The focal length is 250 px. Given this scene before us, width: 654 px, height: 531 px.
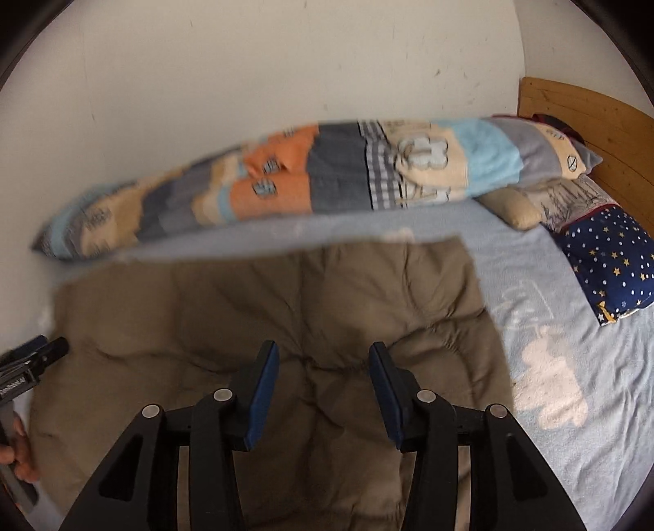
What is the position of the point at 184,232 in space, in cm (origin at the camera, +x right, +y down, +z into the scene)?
(-33.1, -11.9, 53.8)

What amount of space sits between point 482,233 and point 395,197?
184 millimetres

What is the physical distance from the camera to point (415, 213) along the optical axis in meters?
0.46

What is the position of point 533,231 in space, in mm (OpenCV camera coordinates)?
(437, -103, 378)

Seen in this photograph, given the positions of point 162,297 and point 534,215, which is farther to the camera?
point 534,215

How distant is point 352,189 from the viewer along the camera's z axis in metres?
0.46

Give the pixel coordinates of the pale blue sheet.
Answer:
[572, 429]

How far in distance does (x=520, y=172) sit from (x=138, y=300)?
595mm

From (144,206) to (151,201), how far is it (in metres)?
0.02

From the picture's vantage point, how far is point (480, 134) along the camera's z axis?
1.211 ft

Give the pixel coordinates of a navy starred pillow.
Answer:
(609, 262)

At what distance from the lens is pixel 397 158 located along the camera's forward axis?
16.38 inches

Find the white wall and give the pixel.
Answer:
(285, 61)

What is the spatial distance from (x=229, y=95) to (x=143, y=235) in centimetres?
59.1

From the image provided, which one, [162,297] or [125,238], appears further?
[125,238]

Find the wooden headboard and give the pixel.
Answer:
(592,119)

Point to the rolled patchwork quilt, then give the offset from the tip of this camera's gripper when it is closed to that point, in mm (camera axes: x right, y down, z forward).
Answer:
(327, 179), offset (9, -233, 334)

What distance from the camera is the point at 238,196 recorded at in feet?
1.57

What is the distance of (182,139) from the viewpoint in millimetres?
782

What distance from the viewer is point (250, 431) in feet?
0.20

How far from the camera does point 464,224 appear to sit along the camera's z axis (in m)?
0.42
